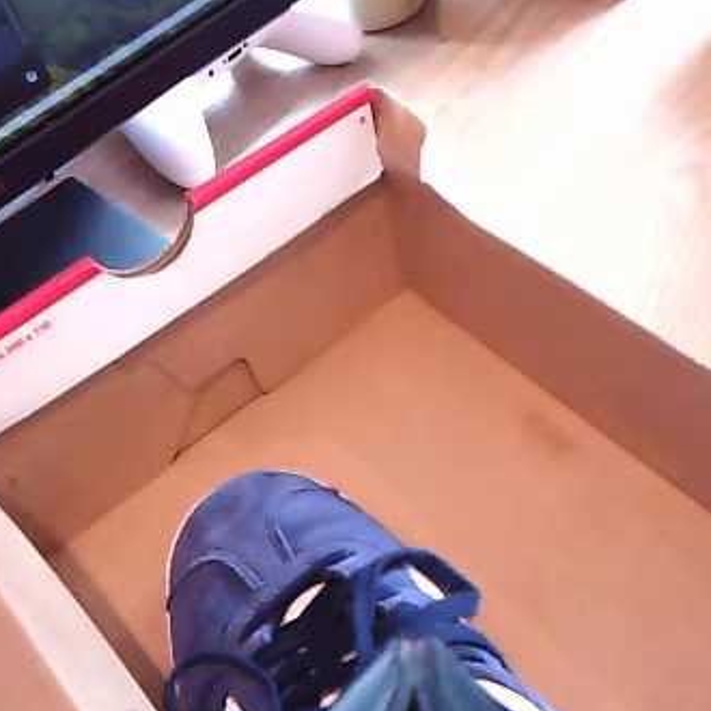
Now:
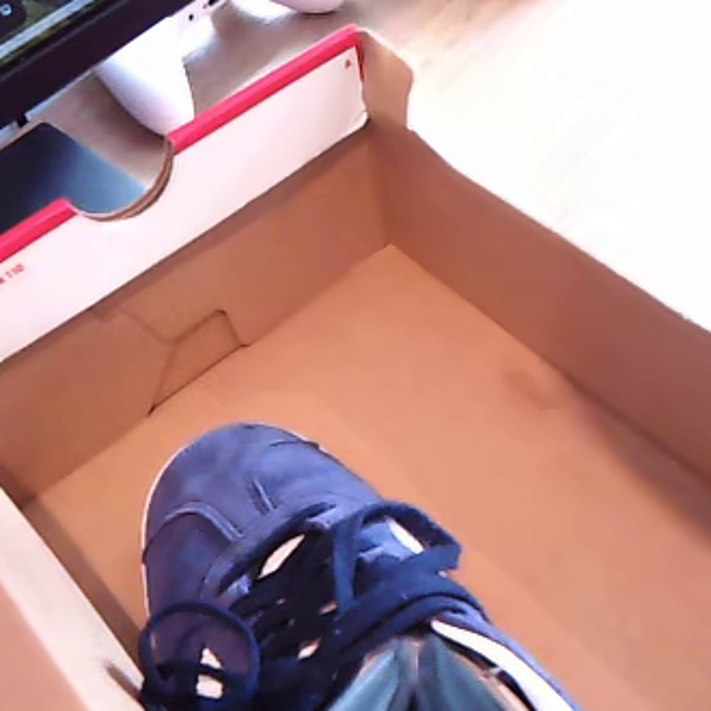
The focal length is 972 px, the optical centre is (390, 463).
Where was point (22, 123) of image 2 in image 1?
[50, 179]
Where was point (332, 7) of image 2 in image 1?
[348, 59]
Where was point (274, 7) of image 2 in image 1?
[292, 60]
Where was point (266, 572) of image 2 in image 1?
[287, 620]
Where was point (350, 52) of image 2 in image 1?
[364, 109]
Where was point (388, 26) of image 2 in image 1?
[404, 75]
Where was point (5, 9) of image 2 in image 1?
[31, 76]
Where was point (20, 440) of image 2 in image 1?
[47, 490]
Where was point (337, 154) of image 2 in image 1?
[353, 205]
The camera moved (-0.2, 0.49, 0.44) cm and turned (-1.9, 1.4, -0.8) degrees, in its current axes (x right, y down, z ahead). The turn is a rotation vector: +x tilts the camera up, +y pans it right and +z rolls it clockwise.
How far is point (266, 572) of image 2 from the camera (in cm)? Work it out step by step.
Match in image 1: (287, 620)
Lens distortion: small
Corrected for the turn = (287, 620) rotated by (1.9, -1.4, 0.8) degrees = (262, 586)
Disparity in y = 586 - 572 = 14 px
Pixels from centre = 586 - 463 = 123 px
Depth = (focal length * move down - pixels from centre * move ahead) / disparity = (972 * 0.49 - 123 * 0.44) / 14 = (476.28 - 54.12) / 14 = 422.16 / 14 = 30.2 cm
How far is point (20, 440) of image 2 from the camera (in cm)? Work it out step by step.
Match in image 1: (47, 490)
Lens distortion: small
Corrected for the turn = (47, 490) rotated by (1.9, -1.4, 0.8) degrees = (20, 453)
Disparity in y = 453 - 440 = 13 px
Pixels from centre = 453 - 463 = -10 px
Depth = (focal length * move down - pixels from centre * move ahead) / disparity = (972 * 0.49 - (-10) * 0.44) / 13 = (476.28 - (-4.4)) / 13 = 480.68 / 13 = 37.0 cm
